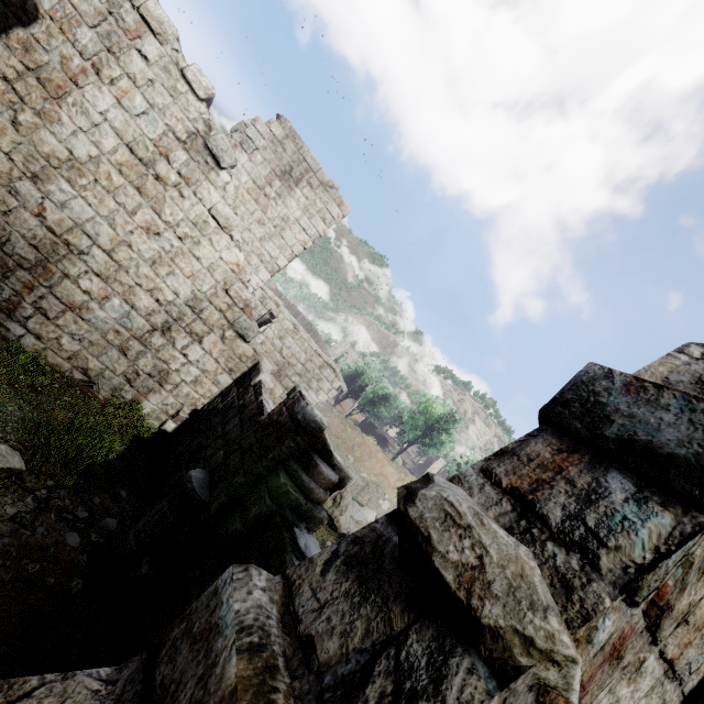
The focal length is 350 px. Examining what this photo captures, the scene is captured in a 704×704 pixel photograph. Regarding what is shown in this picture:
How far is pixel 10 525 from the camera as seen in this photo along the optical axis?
4660mm

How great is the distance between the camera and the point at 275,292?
142 feet

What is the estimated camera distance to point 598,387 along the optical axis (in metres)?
1.83

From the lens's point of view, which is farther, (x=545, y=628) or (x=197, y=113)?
(x=197, y=113)

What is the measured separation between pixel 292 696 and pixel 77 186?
9601 mm

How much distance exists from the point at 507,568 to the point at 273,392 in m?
8.22

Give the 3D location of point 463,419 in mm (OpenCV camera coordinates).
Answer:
(15047, 9117, 47438)

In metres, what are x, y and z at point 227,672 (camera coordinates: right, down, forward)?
(-0.39, 0.99, 1.09)

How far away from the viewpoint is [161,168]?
7.89 meters

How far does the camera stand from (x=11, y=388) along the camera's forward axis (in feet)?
21.6

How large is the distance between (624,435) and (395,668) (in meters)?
1.35

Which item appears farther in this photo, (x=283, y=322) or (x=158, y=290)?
(x=283, y=322)

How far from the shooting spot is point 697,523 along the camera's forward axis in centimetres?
129

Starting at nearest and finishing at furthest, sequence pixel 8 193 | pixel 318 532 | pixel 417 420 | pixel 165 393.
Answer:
1. pixel 8 193
2. pixel 165 393
3. pixel 318 532
4. pixel 417 420

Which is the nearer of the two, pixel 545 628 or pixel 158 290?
pixel 545 628

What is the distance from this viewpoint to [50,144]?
7.10m

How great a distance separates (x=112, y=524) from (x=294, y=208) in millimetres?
11551

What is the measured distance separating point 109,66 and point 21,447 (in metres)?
7.49

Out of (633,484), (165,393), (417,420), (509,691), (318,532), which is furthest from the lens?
(417,420)

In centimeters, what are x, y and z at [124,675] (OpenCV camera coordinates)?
(-85, 121, 131)

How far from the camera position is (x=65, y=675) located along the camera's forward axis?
4.14ft

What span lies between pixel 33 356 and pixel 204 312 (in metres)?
3.44

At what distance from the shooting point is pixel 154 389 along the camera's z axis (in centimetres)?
910
